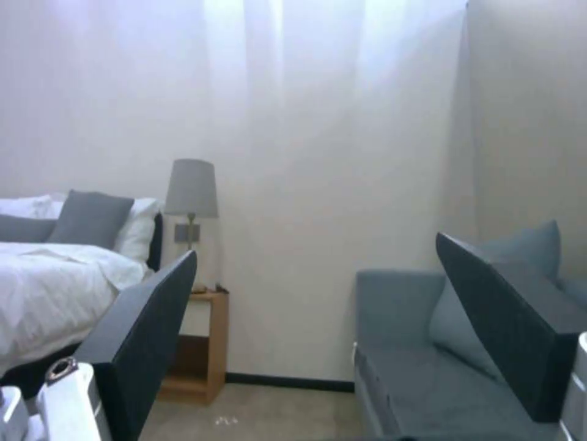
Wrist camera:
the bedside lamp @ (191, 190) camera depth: 5.7 ft
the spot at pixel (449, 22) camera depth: 6.6 ft
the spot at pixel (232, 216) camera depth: 6.7 ft
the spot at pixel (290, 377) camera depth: 6.3 ft
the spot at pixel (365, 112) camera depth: 6.6 ft
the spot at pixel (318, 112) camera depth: 6.7 ft
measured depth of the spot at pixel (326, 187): 6.6 ft
